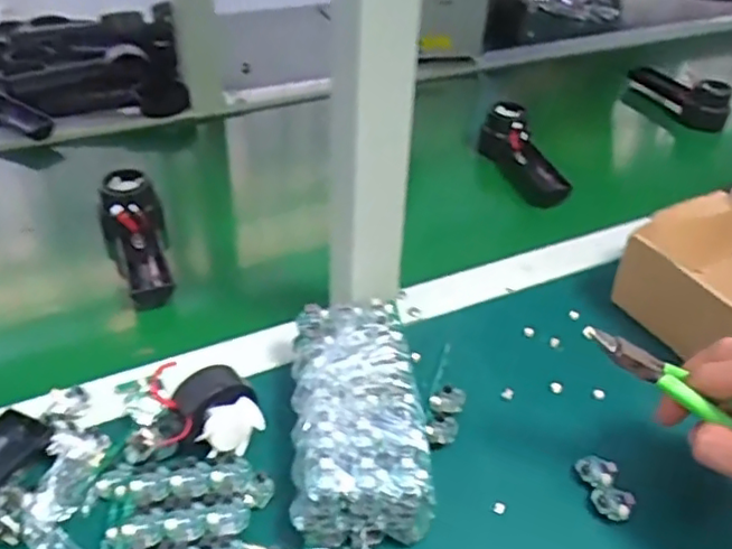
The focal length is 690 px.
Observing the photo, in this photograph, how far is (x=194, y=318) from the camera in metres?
1.133

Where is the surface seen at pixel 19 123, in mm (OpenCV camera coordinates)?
(-384, -167, 774)

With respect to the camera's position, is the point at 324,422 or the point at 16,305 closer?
the point at 324,422

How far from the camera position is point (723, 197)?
628 millimetres

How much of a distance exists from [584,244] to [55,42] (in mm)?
730

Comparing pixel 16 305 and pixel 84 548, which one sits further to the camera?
pixel 16 305

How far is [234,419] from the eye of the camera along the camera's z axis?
447 mm

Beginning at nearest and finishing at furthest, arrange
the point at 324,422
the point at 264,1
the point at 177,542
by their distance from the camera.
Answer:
1. the point at 177,542
2. the point at 324,422
3. the point at 264,1

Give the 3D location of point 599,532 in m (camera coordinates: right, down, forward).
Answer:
(0.144, 0.160, 0.424)

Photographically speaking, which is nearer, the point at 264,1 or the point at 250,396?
the point at 250,396

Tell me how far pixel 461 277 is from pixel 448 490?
22.1 cm

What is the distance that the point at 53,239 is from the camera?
219.7cm

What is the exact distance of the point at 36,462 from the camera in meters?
0.443

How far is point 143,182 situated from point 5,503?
32.2cm

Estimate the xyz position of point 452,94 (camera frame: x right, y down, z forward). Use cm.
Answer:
(12.6, -26.1, 100.7)

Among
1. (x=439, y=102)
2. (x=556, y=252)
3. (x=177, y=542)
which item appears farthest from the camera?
(x=439, y=102)

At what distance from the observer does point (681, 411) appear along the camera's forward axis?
0.403 metres

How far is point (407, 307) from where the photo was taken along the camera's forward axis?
58.4 cm

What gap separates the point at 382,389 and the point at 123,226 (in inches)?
12.16

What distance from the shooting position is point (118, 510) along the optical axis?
1.340 feet

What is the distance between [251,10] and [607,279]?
532 millimetres

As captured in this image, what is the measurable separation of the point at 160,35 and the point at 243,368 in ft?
1.985

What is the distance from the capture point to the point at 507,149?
77.3 centimetres
